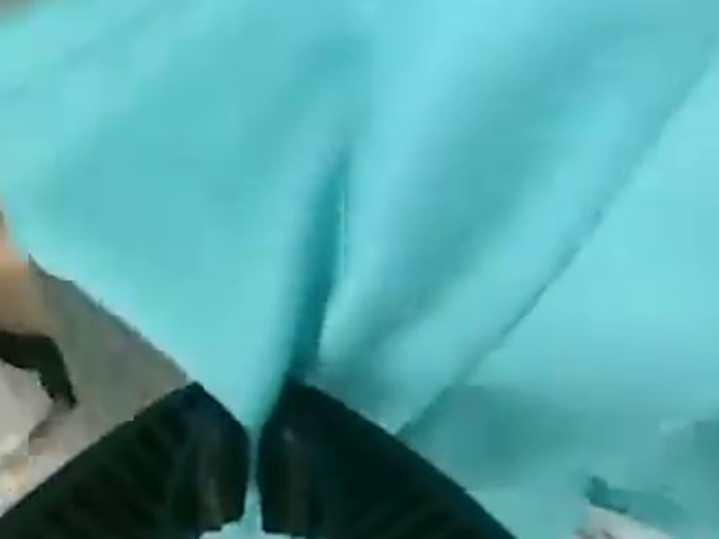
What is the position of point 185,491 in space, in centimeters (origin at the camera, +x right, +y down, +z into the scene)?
(-1.9, 2.5, 11.0)

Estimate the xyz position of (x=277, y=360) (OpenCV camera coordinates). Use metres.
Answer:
(-0.011, 0.012, 0.132)

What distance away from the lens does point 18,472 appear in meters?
0.25

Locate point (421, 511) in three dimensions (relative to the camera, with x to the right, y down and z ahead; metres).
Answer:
(0.007, 0.026, 0.105)

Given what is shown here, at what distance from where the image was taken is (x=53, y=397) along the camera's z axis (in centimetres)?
22.8

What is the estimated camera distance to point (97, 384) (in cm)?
22.1

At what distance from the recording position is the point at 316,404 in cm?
12.6

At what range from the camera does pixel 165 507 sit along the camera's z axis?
10.5 centimetres

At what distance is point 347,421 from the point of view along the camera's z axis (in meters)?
0.12

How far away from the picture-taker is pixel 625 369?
0.15 metres

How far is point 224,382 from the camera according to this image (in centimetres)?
13.1

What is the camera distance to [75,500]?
102mm
